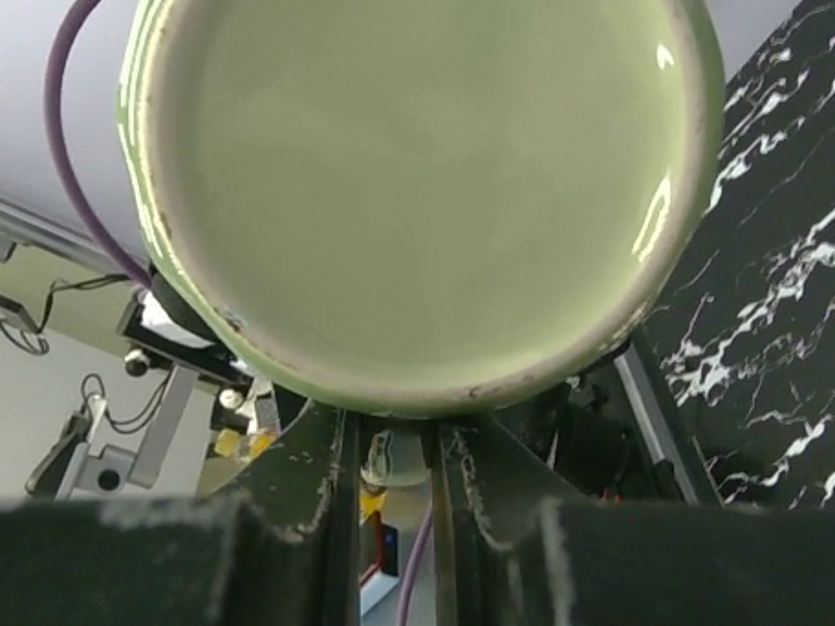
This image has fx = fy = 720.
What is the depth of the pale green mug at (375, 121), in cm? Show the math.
Actual span ≈ 8.0 cm
Endpoints: (121, 121), (720, 121)
Apparent span = 720 − 121 = 599 px
Distance = focal length × actual span ÷ apparent span = 720 × 8.0 ÷ 599 = 9.6 cm
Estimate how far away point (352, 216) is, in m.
0.099
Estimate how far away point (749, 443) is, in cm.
47.1
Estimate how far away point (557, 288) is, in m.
0.101
